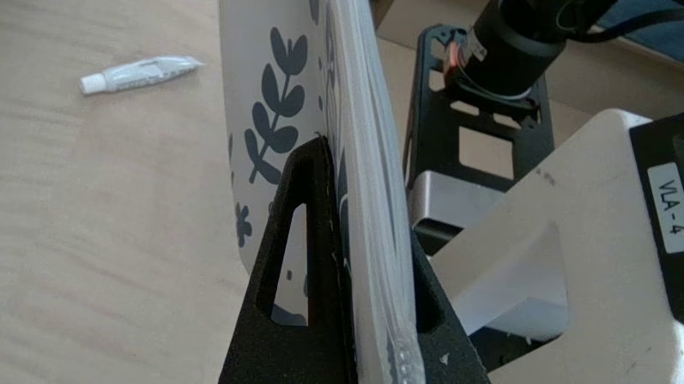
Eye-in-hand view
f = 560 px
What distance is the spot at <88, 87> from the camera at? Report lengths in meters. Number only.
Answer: 0.301
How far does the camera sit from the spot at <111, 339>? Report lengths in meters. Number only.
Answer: 0.244
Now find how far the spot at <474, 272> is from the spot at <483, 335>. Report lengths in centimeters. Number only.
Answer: 12.0
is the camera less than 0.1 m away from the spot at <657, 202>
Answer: No
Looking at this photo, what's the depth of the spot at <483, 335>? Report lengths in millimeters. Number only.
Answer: 464
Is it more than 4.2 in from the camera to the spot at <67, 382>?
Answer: Yes
